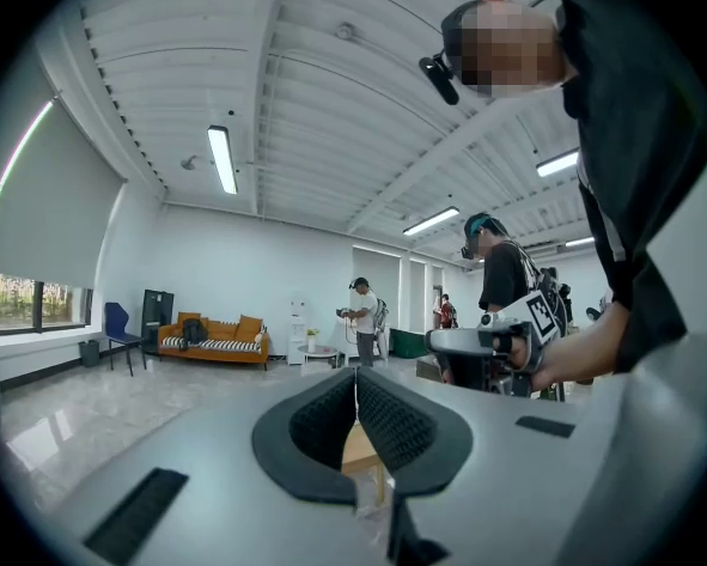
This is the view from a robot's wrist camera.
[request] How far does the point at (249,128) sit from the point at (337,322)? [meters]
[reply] ~3.58 meters
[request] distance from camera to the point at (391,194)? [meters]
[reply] ~2.52 meters
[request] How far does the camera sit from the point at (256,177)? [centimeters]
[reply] ~230 centimeters
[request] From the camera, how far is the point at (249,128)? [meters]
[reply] ~1.37 meters
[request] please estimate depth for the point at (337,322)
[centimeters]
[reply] ~386 centimeters
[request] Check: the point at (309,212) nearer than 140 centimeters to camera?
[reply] no
